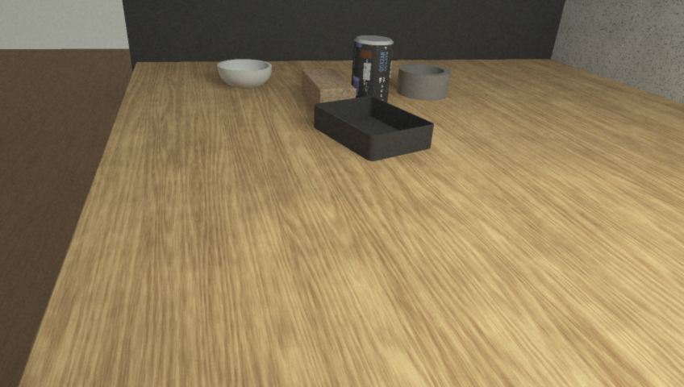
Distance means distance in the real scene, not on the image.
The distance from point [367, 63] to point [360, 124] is 10.4 centimeters.
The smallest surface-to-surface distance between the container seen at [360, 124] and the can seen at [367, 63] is 1.2 centimeters.
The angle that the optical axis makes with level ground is 27°.
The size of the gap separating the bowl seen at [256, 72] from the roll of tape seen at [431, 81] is 25.0 centimeters.
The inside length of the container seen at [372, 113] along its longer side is 15.1 centimeters.
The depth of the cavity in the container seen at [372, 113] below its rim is 3.4 centimeters.
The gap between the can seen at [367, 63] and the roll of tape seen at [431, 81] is 8.7 centimeters.
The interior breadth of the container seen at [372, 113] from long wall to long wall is 11.0 centimeters.
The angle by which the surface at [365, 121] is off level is 1°.
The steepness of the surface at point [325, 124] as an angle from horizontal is 90°.
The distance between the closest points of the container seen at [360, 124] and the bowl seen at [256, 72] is 21.1 centimeters.
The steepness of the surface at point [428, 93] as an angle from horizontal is 90°.
